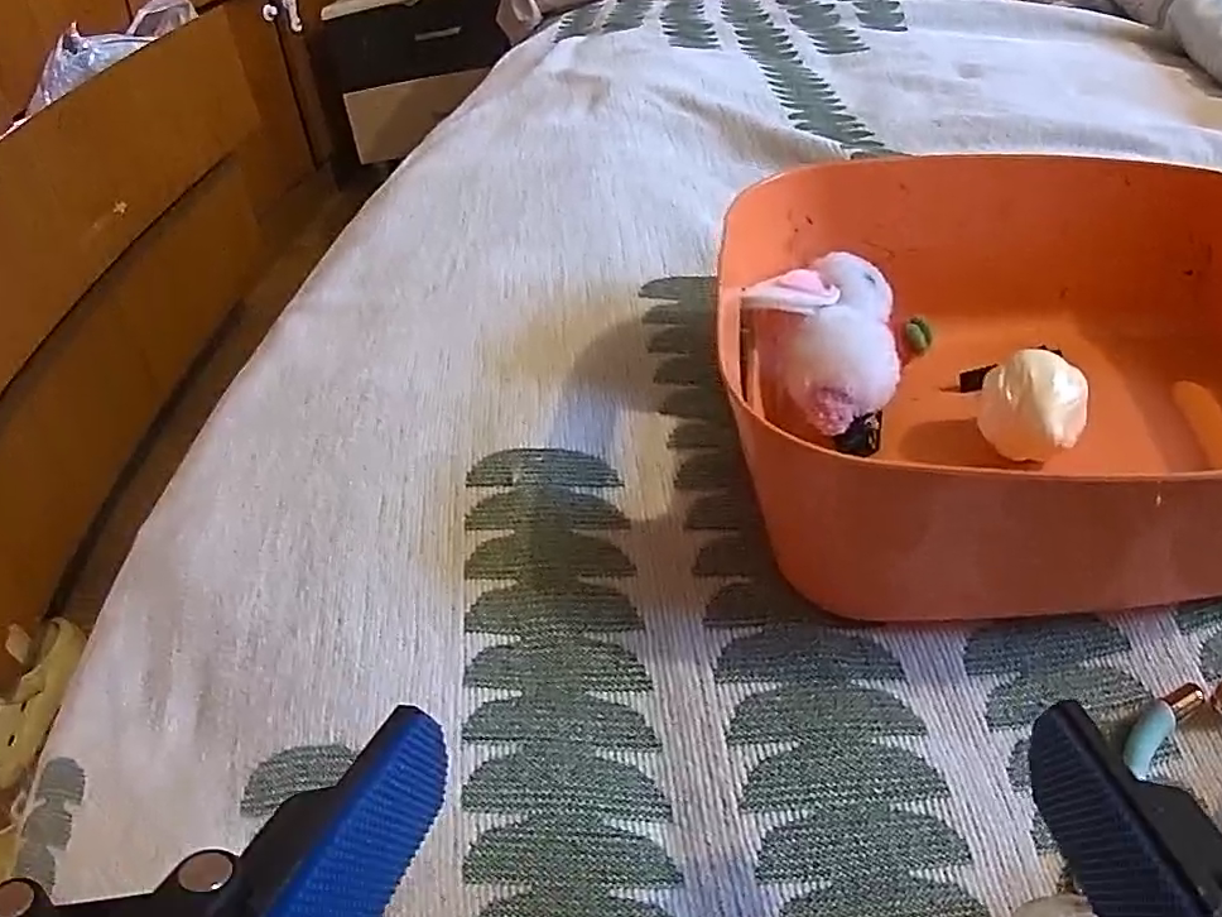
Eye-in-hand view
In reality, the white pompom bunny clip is 40 mm wide.
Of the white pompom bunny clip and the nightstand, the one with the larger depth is the nightstand.
